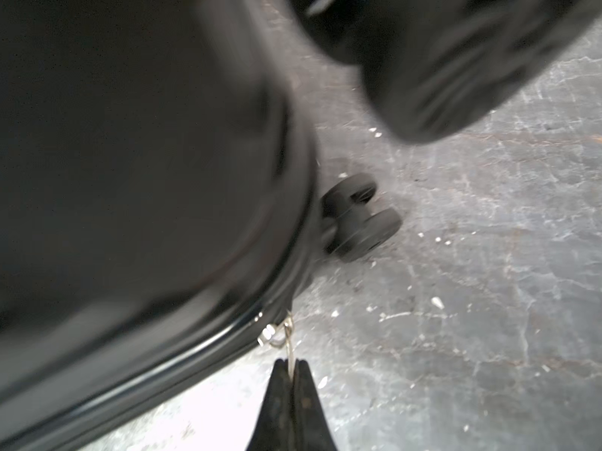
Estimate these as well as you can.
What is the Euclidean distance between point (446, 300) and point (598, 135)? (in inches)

7.7

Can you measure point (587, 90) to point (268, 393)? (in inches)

14.0

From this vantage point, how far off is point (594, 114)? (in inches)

9.0

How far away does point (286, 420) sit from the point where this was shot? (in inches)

2.6

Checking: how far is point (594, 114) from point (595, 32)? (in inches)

3.7

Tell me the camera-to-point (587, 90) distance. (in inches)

9.3

